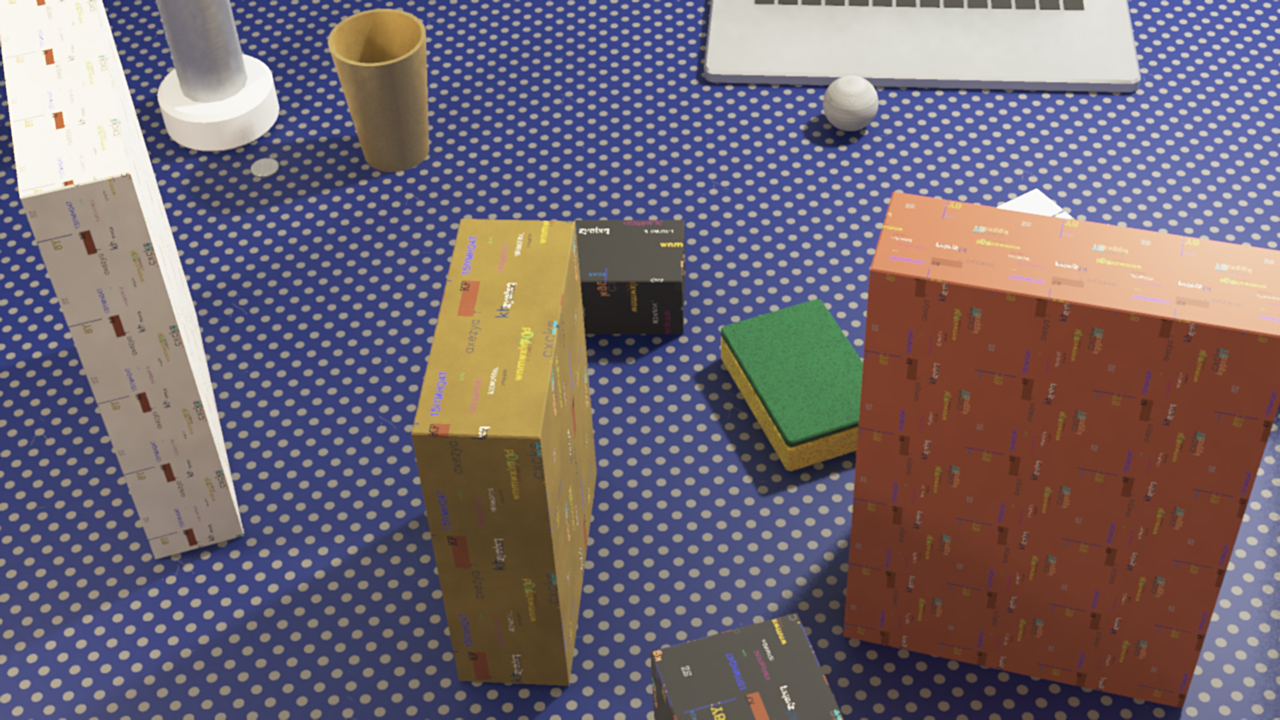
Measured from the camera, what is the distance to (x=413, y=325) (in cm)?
120.8

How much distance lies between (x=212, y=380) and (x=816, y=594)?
43.1 centimetres

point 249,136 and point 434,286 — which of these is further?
point 249,136

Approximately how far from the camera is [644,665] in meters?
1.005

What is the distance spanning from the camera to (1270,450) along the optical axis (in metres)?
1.099

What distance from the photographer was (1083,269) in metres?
0.805

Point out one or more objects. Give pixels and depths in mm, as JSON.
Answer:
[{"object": "box", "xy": [1056, 441], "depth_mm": 854}]

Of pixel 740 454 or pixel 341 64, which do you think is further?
pixel 341 64

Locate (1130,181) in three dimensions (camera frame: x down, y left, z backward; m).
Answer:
(-0.129, -0.355, -1.284)

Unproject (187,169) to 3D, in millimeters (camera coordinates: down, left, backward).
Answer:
(-144, 341, -1336)

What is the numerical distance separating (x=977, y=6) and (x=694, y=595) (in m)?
0.619

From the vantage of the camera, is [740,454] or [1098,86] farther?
[1098,86]

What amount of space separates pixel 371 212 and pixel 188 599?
355 millimetres

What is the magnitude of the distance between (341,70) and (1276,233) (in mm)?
668

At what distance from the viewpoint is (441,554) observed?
92.0 cm

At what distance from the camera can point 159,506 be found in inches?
41.05

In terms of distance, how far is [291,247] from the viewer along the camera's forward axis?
126.9cm

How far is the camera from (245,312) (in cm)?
122.3
